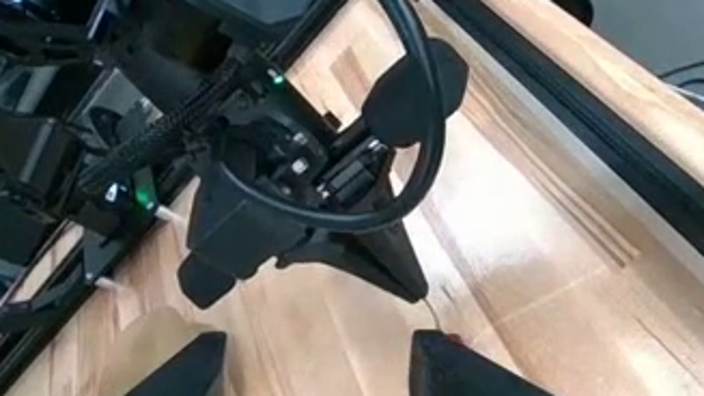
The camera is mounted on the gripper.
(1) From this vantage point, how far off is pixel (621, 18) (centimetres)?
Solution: roughly 160.8 cm
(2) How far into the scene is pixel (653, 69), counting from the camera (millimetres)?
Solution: roughly 1489 mm
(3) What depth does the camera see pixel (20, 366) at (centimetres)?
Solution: roughly 76.4 cm
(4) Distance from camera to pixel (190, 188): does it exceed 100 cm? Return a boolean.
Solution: false
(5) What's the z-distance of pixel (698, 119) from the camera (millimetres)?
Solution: roughly 355 mm
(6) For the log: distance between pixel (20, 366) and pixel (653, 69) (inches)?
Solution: roughly 51.2 in
